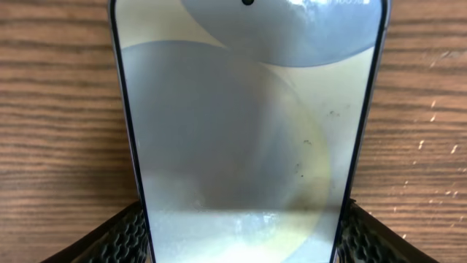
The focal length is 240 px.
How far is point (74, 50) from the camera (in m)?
0.075
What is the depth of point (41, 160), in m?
0.089
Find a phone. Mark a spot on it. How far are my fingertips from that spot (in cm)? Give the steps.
Where the fingertips would meet: at (231, 216), depth ≈ 9.5 cm
Phone: at (246, 72), depth ≈ 7.0 cm
Ahead = object depth - fingertip depth = 7.0 - 9.5 = -2.5 cm
Right of the fingertips ≈ 0.5 cm
Down from the fingertips ≈ -5.1 cm
Total distance = √(ahead² + right² + down²) = √((-2.5)² + 0.5² + (-5.1)²) = 5.7 cm
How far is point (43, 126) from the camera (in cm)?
8.4
